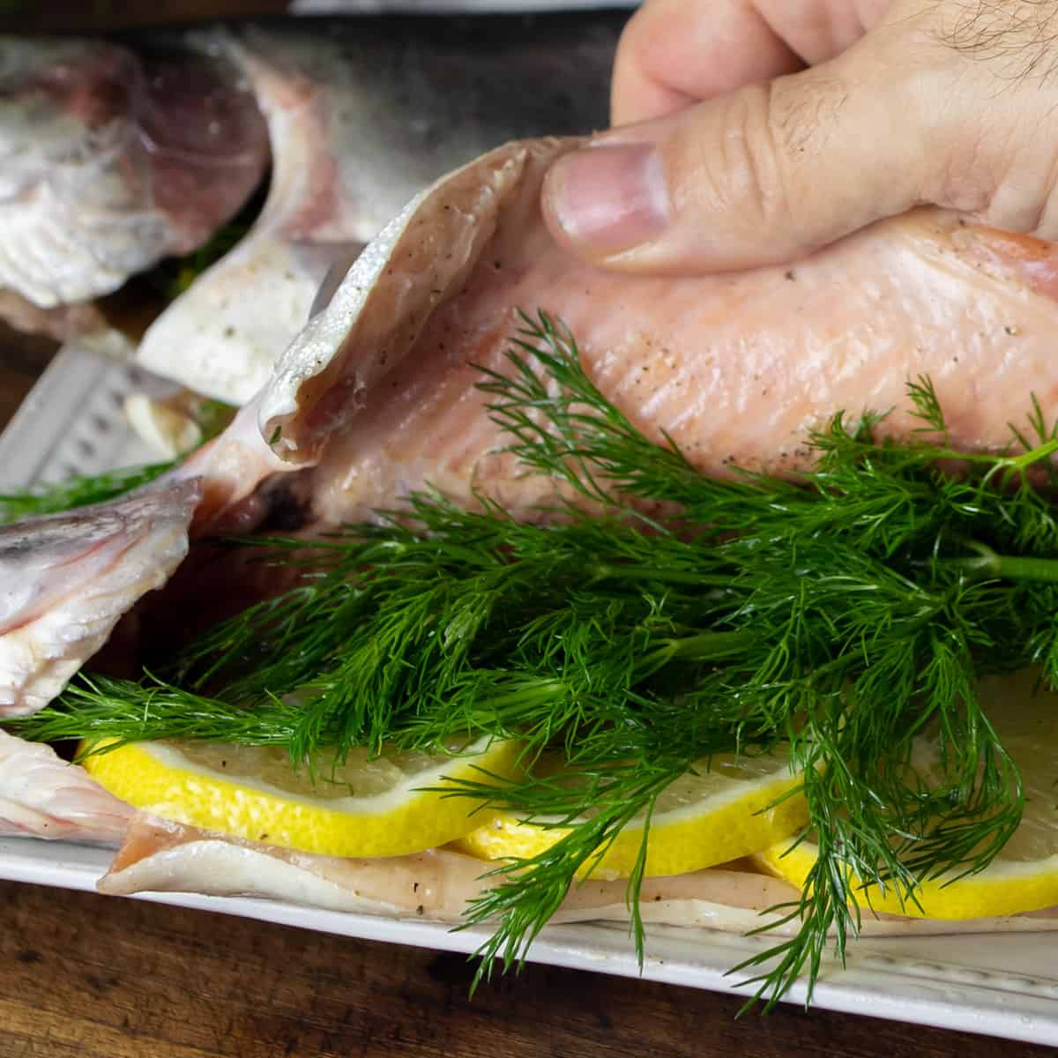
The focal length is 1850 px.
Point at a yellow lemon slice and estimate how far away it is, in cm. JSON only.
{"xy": [302, 800], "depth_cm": 25.5}
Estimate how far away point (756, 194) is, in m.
0.277
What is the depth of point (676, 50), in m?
0.342
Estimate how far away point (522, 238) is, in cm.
29.4
